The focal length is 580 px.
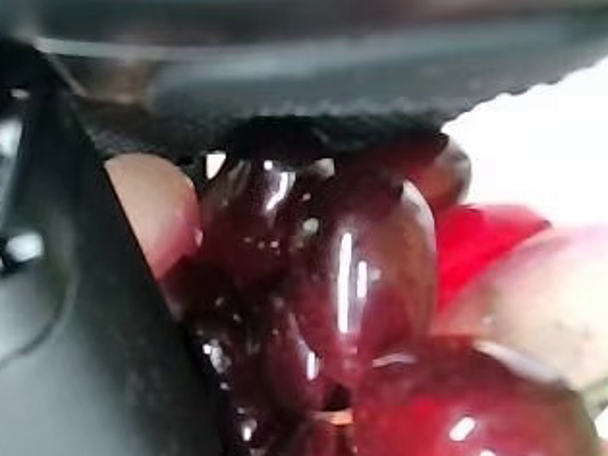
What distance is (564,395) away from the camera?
3.14 inches

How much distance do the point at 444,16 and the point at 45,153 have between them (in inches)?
1.47

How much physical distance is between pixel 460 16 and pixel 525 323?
0.066 metres

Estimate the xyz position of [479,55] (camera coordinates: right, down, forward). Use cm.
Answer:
(1.5, -1.5, 6.1)

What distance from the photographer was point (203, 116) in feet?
0.257

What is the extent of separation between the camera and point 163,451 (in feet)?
0.222

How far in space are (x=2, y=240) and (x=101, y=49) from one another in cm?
1.9

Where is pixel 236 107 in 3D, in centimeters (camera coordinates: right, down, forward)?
(-0.8, -1.3, 6.7)

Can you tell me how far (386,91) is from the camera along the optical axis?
0.066 m

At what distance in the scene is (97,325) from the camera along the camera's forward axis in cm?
5.8

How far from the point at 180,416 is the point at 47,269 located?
1.21 inches

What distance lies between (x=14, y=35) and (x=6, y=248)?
1.9 centimetres

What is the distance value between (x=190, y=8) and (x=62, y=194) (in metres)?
0.021

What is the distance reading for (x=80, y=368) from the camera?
5.5 centimetres

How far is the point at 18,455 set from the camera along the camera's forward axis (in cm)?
5.4

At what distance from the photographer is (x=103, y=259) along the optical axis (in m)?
0.060

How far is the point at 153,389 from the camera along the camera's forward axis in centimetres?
6.7

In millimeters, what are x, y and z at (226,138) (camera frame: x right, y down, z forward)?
(-12, -14, 94)
